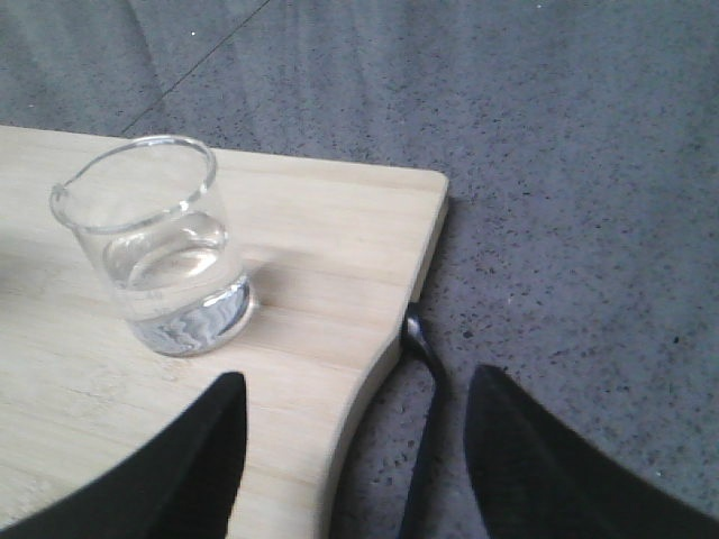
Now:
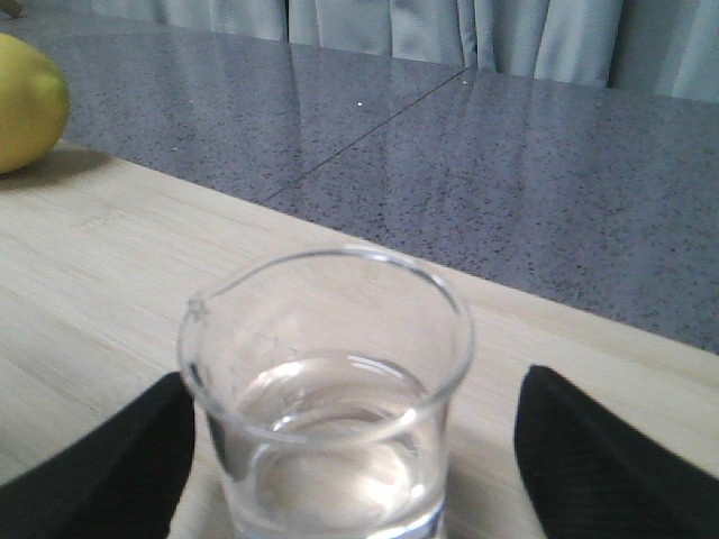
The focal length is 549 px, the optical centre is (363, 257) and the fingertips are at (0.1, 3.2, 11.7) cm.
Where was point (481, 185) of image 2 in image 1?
[299, 88]
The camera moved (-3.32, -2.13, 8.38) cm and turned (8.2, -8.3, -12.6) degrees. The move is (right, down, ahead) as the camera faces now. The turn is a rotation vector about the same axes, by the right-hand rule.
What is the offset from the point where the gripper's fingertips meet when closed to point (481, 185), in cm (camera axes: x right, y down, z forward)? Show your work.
Same point in image 1: (299, 88)
Lens distortion: small
With the camera's turn undone = (299, 88) rotated by (-8.2, 8.3, 12.6) degrees = (408, 170)
Disparity in x = 408 − 481 = -73 px
Pixels from centre = 408 − 363 = 45 px
Depth = (focal length × move right − pixels from centre × move ahead) / disparity = (549 × (-3.32) − 45 × 8.38) / (-73) = (-1822.68 − 377.1) / (-73) = -2199.78 / (-73) = 30.1 cm
Right of the camera = (x − centre x) × depth / focal length = (481 − 363) × 30.1 / 549 = 6.5 cm
Down from the camera = (y − centre y) × depth / focal length = (185 − 257) × 30.1 / 549 = -3.9 cm
Offset = (right, down, depth) − fingertips = (6.5, -3.9, 30.1) − (0.1, 3.2, 11.7) = (6.4, -7.1, 18.4) cm
Between the fingers? no
